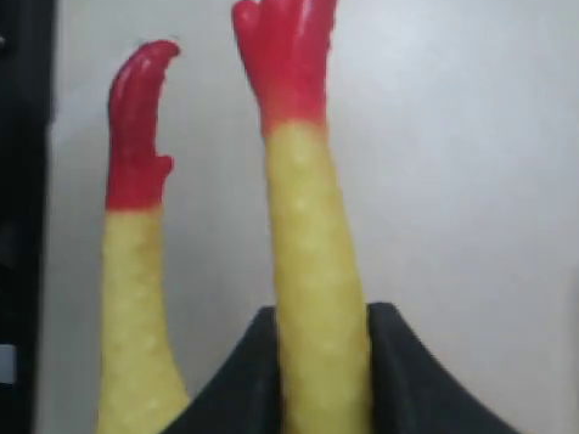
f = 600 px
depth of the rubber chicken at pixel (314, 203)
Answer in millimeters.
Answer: About 97 mm
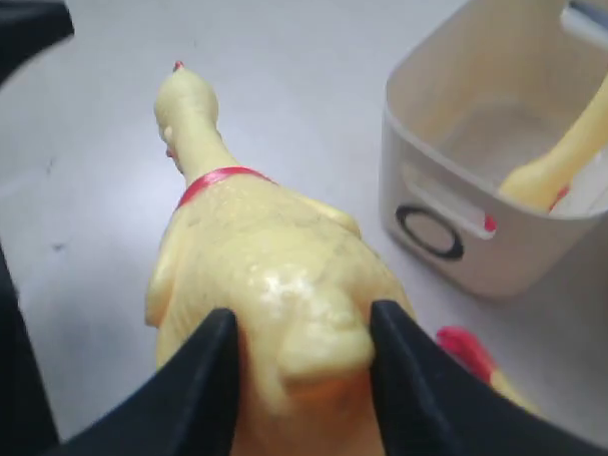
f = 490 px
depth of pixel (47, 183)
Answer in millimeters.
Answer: About 519 mm
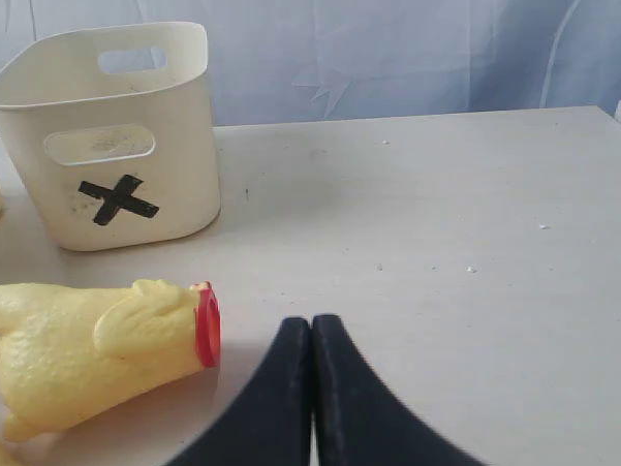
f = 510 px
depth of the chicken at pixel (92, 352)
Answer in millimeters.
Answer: About 273 mm
